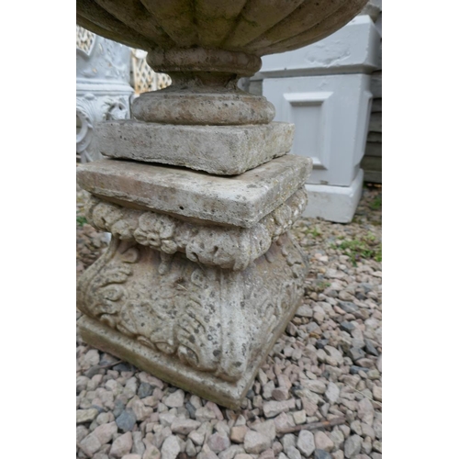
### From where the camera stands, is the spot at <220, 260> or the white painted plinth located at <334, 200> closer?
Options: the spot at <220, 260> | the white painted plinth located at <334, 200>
the spot at <220, 260>

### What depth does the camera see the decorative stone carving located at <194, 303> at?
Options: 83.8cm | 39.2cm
83.8cm

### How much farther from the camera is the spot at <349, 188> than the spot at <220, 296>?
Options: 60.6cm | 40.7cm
60.6cm

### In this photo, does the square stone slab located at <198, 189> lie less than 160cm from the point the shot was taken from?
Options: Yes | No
Yes

